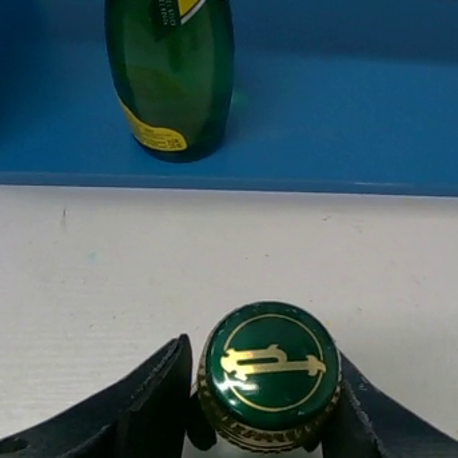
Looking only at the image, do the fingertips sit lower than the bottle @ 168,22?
yes
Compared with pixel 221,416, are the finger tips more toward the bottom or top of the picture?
top
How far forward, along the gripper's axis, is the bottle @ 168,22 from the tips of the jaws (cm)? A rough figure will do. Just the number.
17
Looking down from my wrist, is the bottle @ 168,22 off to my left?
yes
